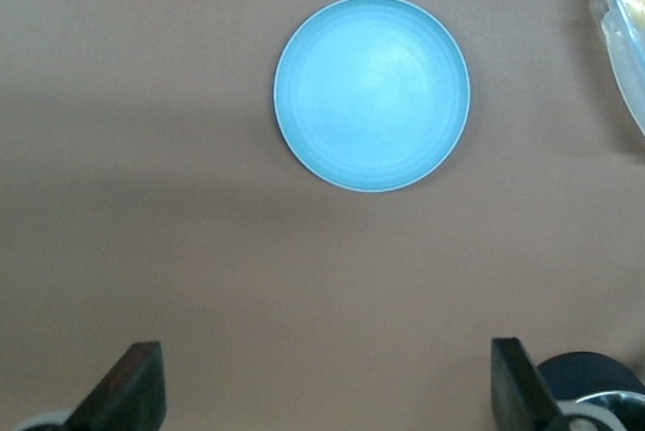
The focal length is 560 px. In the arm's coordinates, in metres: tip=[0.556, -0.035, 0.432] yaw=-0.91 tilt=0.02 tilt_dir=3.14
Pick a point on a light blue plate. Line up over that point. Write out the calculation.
Light blue plate: pixel (372, 92)
Where the gripper would land: (358, 145)
Error right in the image ≈ 0.015 m
Error up in the image ≈ 0.055 m
Image right, in the arm's axes = (cos(yaw), sin(yaw)) = (cos(-0.91), sin(-0.91)) = (0.614, -0.790)
Image up, in the arm's axes = (-sin(yaw), cos(yaw)) = (0.790, 0.614)
Move = error right × image right + error up × image up = 0.015 × (0.614, -0.790) + 0.055 × (0.790, 0.614) = (0.053, 0.022) m
Target = tip + move = (0.556, -0.035) + (0.053, 0.022) = (0.609, -0.013) m
Distance to move = √(0.053² + 0.022²) = 0.057 m
Lined up already (within 0.02 m)? 0.057 ≥ 0.02, so no
